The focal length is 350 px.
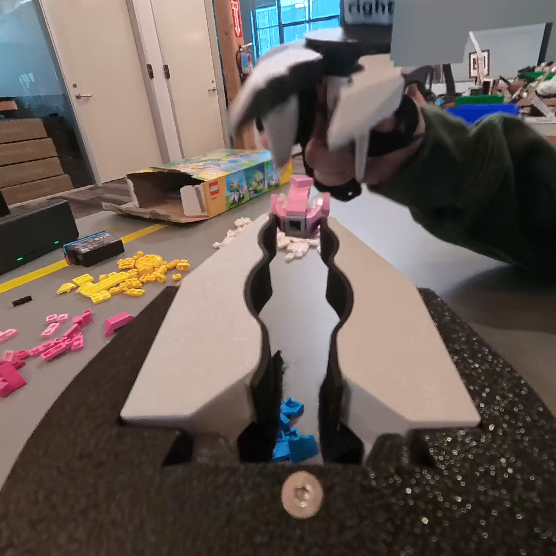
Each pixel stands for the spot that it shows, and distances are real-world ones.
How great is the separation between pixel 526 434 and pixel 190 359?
6.5 centimetres

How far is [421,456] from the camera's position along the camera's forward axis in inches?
2.45

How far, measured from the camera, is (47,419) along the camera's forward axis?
0.222 feet

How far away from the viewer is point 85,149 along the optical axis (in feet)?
12.040

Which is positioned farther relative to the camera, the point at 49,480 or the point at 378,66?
the point at 378,66

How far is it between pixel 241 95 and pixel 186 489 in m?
0.154

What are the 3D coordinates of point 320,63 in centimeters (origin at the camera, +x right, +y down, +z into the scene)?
(2.6, -12.8, 19.5)

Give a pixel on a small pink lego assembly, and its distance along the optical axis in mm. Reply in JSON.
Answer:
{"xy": [299, 210], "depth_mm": 136}

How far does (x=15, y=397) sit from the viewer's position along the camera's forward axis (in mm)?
258

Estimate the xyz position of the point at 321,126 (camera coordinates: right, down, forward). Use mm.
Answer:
(31, -105, 228)

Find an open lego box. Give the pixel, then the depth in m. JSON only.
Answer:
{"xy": [207, 189], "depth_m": 0.536}

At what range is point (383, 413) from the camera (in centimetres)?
6.6

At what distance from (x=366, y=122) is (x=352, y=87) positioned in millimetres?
17

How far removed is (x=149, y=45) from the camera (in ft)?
12.816

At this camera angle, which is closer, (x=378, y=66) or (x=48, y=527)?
(x=48, y=527)

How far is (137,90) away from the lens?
4.032 m

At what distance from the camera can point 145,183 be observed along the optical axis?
0.624 metres

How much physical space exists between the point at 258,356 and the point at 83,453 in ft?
0.112
